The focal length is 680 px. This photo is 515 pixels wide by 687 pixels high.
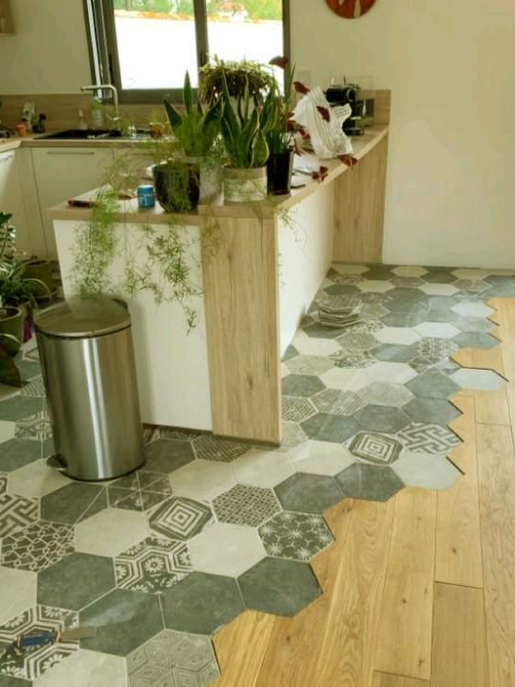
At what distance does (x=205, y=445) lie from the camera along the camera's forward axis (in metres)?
2.79

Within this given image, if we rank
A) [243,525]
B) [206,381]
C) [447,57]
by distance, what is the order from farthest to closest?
[447,57] → [206,381] → [243,525]

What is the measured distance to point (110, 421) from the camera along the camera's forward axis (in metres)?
2.51

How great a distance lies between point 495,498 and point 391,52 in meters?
3.09

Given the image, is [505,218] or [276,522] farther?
[505,218]

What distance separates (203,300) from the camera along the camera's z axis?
2.58 meters

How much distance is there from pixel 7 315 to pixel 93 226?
1193 mm

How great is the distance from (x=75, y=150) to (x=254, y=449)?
8.93 feet

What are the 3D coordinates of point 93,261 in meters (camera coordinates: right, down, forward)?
(-0.63, -0.32, 2.63)

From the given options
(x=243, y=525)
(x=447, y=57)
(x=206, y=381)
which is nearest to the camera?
(x=243, y=525)

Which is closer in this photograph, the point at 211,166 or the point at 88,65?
the point at 211,166

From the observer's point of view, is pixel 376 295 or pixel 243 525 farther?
pixel 376 295

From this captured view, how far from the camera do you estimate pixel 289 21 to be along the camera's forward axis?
4.44 metres

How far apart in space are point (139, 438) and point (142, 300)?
0.54 meters

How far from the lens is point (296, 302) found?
3731mm

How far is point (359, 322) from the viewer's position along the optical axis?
3.92 meters

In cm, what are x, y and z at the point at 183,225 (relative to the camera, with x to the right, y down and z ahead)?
(-27, -43, 247)

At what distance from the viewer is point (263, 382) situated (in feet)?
8.61

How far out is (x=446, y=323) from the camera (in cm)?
388

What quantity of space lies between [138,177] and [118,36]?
2.37 metres

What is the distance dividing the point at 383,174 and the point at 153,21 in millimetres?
1919

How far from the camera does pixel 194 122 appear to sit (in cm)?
228

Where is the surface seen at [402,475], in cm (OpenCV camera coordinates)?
(55, 50, 257)
